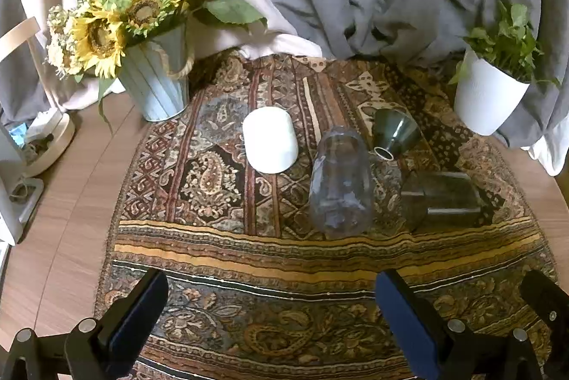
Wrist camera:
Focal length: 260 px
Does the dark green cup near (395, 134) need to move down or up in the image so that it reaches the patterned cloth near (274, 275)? Down
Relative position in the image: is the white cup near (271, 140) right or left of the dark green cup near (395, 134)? Left
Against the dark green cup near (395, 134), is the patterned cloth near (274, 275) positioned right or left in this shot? Left
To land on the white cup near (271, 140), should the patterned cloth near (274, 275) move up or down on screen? Up
